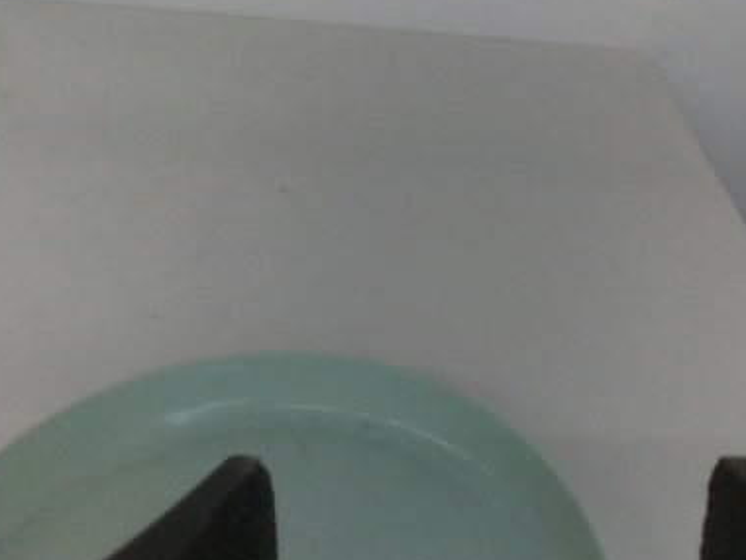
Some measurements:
Prompt: How far should I advance the hand so its fingertips are level with the pale mint green bowl at 436,541? No need to be exact.
Response: The along-axis distance from the fingertips to the pale mint green bowl at 436,541 works out to 0.12 metres.

Prompt: Which side of the fingers is the pale mint green bowl at 436,541 on, and how far over? No need to be exact.
Response: The horizontal offset in the image from the tool tip to the pale mint green bowl at 436,541 is 0.01 metres to the left.

Prompt: Up or down in my own frame, to aim at the pale mint green bowl at 436,541?
Response: Judging by the wrist camera, the tool tip reaches alignment with the pale mint green bowl at 436,541 by moving down.

